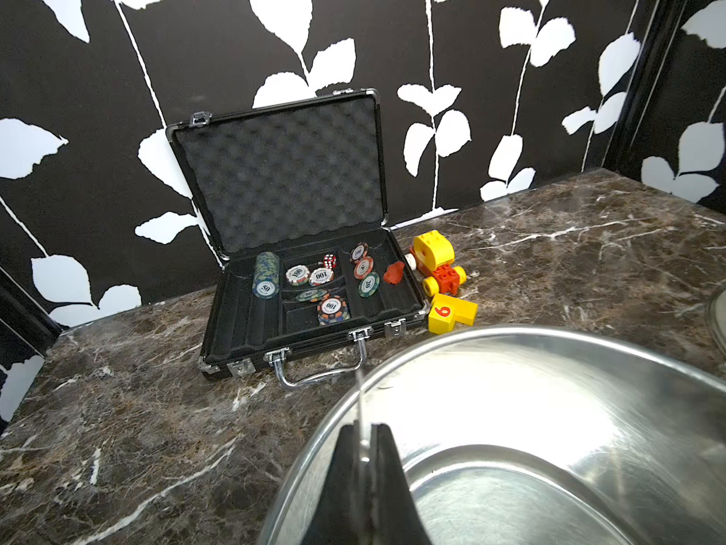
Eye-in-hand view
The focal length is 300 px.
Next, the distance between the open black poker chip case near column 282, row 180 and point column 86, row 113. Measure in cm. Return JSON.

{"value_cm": 25.4}

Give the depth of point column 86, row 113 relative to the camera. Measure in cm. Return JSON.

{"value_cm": 39.6}

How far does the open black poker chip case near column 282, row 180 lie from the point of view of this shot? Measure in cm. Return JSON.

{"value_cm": 48.0}

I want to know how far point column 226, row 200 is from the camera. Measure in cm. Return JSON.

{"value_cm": 48.1}

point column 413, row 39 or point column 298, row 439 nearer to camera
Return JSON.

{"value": "point column 298, row 439"}

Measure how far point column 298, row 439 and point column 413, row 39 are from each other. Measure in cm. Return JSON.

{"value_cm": 54.4}

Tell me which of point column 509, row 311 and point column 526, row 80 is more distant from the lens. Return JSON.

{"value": "point column 526, row 80"}

